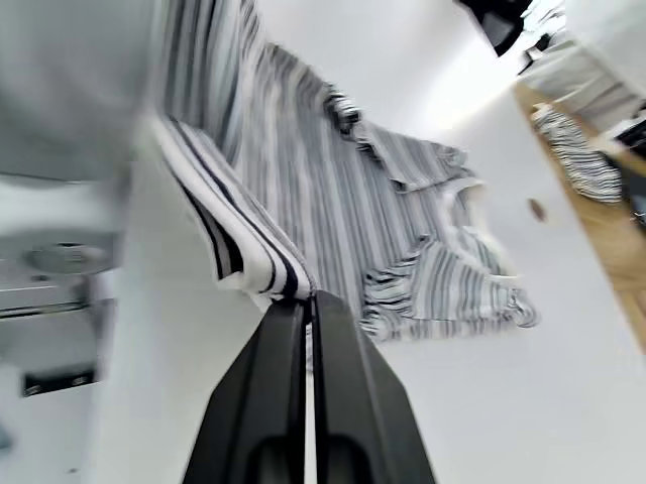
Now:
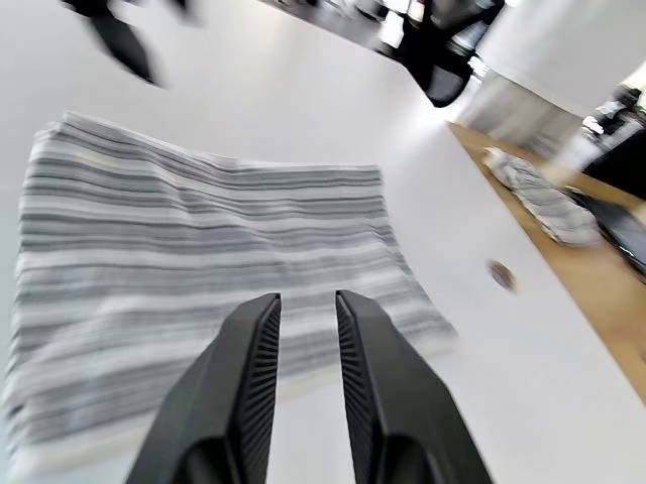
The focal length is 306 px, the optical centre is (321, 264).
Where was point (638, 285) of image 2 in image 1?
[644, 240]
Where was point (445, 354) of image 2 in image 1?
[497, 246]
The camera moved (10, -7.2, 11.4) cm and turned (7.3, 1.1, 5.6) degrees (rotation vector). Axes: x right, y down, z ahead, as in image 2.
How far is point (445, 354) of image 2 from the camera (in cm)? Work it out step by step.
Match in image 1: (497, 246)
Lens distortion: small
With the camera's turn undone = (497, 246) rotated by (-7.3, -1.1, -5.6) degrees = (488, 268)
Disparity in y = 268 - 354 = -86 px
Pixels from centre = 268 - 264 = 4 px
Depth = (focal length * move down - pixels from centre * move ahead) / disparity = (306 * (-7.2) - 4 * 11.4) / (-86) = (-2203.2 - 45.6) / (-86) = -2248.8 / (-86) = 26.1 cm
